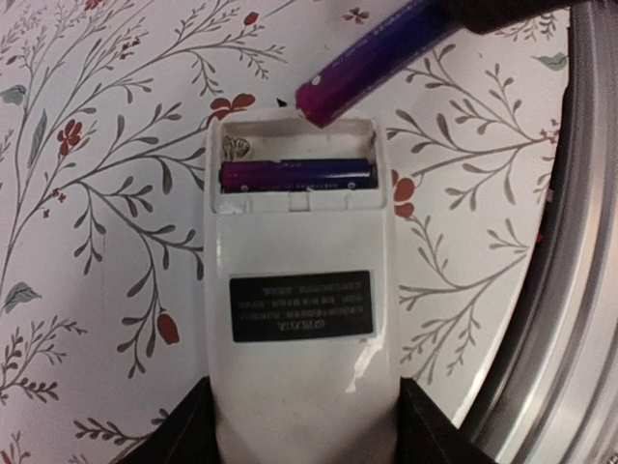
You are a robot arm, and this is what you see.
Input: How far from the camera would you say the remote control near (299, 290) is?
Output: 8.4 cm
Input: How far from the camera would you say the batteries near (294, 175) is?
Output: 9.3 cm
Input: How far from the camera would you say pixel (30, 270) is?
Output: 10.3 cm
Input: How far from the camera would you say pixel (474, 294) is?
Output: 10.1 cm
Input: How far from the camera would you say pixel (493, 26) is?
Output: 4.2 cm
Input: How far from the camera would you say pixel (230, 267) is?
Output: 8.5 cm
